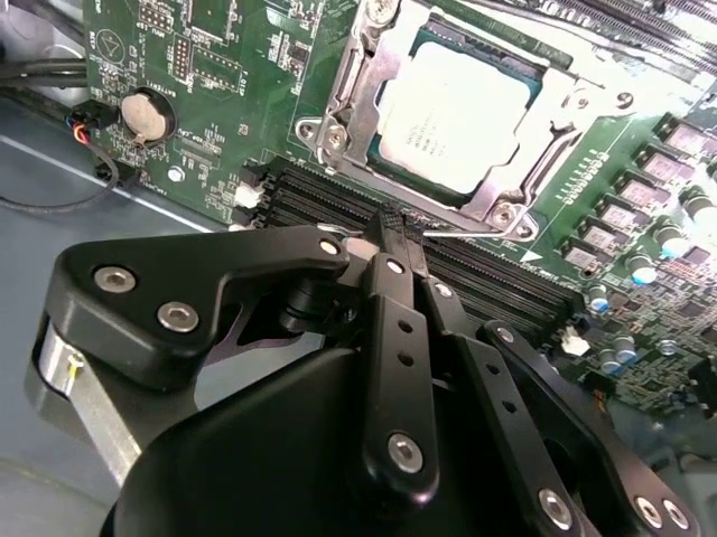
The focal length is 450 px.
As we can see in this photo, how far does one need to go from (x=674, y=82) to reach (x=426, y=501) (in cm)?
14.3

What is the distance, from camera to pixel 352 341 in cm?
9.7

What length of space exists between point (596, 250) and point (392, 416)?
137 mm

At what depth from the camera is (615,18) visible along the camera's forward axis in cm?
12.6

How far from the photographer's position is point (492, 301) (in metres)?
0.197

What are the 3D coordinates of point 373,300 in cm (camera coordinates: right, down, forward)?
(0.4, 0.7, 9.7)

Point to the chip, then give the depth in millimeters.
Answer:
(459, 118), 148 millimeters

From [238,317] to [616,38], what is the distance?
132mm

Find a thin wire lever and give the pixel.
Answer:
(476, 234)

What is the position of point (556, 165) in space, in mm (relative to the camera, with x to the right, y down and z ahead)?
(69, -35, 153)

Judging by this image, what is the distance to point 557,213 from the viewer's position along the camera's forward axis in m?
0.167

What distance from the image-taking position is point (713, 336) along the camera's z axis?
180 mm

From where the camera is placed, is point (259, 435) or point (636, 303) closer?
point (259, 435)

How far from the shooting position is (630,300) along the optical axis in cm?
18.1

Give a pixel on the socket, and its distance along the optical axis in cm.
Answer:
(319, 133), 16.8 cm

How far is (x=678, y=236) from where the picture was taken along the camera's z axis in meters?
0.153

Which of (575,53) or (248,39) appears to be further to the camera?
(248,39)

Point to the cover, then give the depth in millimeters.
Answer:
(482,206), 166 millimeters

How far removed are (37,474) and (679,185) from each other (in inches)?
8.56

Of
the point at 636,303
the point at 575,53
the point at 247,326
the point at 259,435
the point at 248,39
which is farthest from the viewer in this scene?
the point at 636,303

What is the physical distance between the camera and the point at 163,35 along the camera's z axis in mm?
165
